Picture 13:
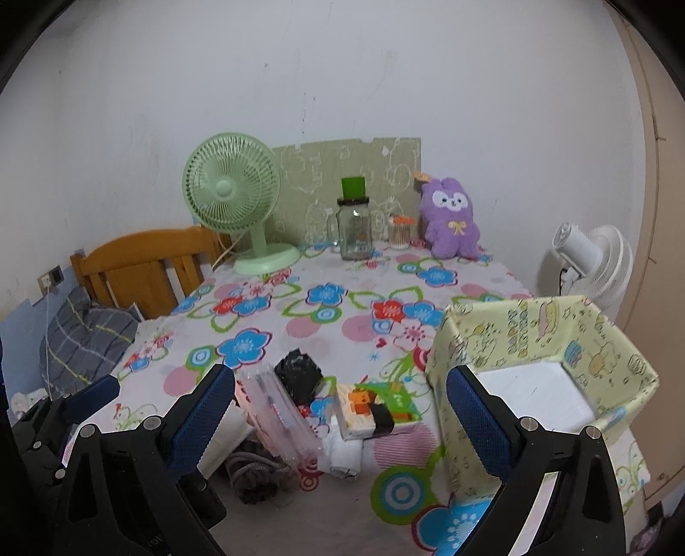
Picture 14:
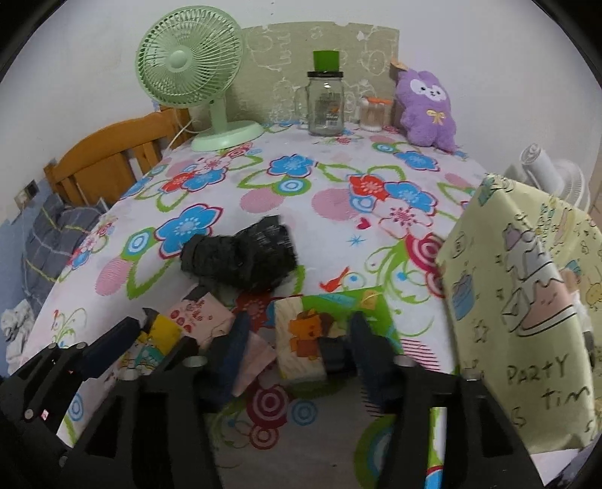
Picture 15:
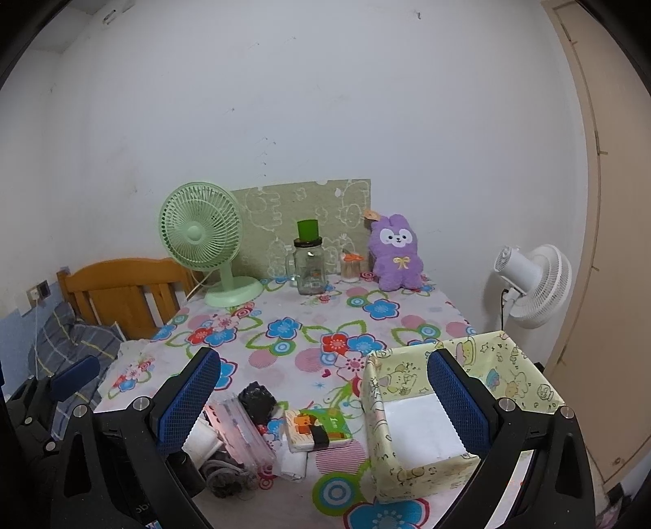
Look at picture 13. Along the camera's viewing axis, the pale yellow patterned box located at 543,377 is 23 cm out.
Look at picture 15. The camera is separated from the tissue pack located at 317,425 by 25 cm.
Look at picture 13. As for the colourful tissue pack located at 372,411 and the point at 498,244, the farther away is the point at 498,244.
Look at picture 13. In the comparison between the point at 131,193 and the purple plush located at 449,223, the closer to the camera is the purple plush located at 449,223.
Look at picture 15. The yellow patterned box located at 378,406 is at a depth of 20 cm.
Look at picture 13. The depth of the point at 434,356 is 24 cm.
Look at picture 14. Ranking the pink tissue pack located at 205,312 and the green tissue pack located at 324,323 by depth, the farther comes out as the pink tissue pack.
